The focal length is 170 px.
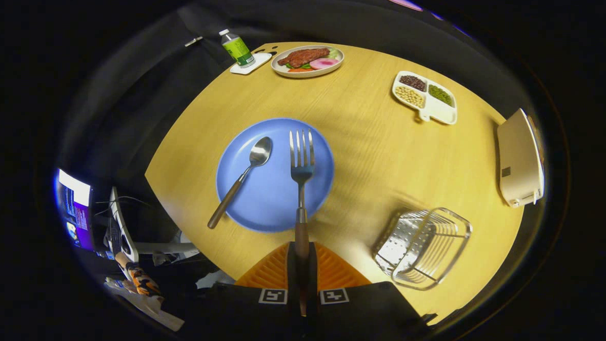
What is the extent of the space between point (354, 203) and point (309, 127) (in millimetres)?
150

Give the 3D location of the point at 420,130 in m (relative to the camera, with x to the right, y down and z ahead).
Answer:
(0.214, -0.088, 0.245)

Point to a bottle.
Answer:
(237,48)

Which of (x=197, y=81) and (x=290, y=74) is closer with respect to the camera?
(x=290, y=74)

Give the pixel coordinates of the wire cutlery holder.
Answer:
(423, 247)

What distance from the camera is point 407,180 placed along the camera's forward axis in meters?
0.218

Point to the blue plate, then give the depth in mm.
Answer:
(271,203), 246 mm

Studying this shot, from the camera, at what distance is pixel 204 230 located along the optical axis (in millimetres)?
264

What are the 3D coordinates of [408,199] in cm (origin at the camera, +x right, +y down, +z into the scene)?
(15.4, 4.7, 20.8)

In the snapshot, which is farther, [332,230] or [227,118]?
[227,118]

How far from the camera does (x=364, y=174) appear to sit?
0.237 meters

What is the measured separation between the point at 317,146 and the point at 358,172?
78 millimetres

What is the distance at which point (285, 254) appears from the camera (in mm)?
111

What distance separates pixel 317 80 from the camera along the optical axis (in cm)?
34.2

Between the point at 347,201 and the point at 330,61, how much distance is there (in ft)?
1.311

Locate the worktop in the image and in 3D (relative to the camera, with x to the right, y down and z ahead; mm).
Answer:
(371, 142), at (111, -53, 254)

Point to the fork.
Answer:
[301,173]

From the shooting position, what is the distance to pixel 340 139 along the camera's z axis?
26.8 cm

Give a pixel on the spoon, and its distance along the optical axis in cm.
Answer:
[243, 176], 26.1 cm

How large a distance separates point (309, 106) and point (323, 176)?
6.74 inches

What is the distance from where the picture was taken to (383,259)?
17.4cm

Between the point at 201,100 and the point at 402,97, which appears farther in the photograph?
the point at 201,100

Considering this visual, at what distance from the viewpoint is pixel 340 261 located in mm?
98
